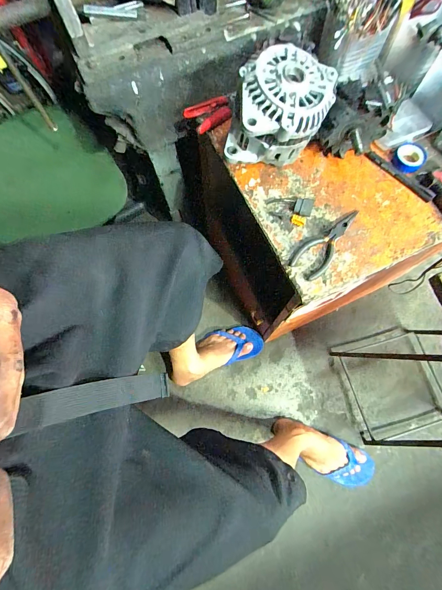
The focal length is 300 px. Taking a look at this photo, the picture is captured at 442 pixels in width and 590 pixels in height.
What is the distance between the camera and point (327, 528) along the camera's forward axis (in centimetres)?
83.2

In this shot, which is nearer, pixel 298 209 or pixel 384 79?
pixel 298 209

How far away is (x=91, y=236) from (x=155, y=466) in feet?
1.024

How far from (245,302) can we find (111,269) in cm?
61.7

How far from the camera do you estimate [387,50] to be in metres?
0.575

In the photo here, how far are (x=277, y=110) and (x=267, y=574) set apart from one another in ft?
3.596

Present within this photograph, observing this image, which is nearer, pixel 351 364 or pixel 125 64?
pixel 125 64

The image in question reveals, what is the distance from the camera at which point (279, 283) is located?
3.015 feet

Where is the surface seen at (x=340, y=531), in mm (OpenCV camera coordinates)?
(327, 647, 826)

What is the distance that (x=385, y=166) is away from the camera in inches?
21.16

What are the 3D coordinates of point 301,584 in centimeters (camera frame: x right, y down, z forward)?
(21.7, 78.0, 81.2)

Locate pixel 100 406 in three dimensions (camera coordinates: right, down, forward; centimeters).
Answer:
(-13.5, 12.5, 33.8)

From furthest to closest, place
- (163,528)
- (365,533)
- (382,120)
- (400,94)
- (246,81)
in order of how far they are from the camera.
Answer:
(365,533) > (400,94) > (382,120) > (246,81) > (163,528)

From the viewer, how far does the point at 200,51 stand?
53.6cm

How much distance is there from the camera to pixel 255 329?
3.052ft

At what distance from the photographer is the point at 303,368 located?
91.9cm

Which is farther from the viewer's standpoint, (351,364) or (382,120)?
(351,364)

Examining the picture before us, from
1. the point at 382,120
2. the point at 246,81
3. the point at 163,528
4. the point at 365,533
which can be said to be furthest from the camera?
the point at 365,533

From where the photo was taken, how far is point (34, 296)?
0.350 m

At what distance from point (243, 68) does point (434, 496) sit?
1136 mm

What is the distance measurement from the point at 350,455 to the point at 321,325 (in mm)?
362

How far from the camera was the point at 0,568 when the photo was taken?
0.410 ft

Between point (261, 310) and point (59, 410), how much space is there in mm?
711
